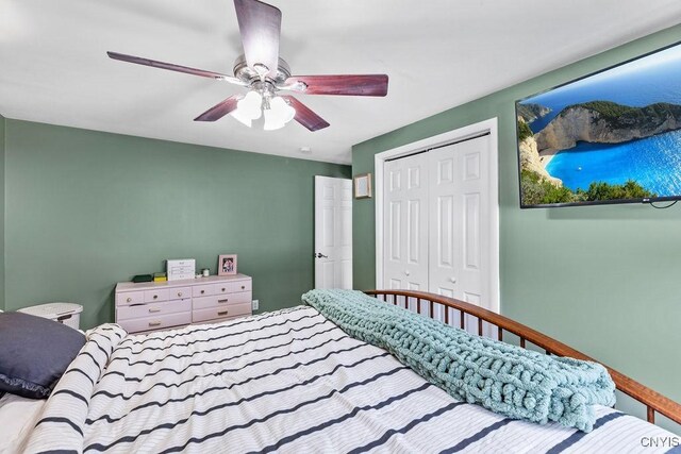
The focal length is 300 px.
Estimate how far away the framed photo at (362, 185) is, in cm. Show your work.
Opposite edges: (362, 174), (362, 198)
Actual size ≈ 27.3 cm
Apparent size = 198 − 174 = 24 px
Depth = focal length × actual size ÷ apparent size = 300 × 27.3 ÷ 24 = 341.2 cm
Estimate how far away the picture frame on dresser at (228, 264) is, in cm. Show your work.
Opposite edges: (227, 254), (227, 275)
Actual size ≈ 25.6 cm
Apparent size = 275 − 254 = 21 px
Depth = focal length × actual size ÷ apparent size = 300 × 25.6 ÷ 21 = 365.7 cm
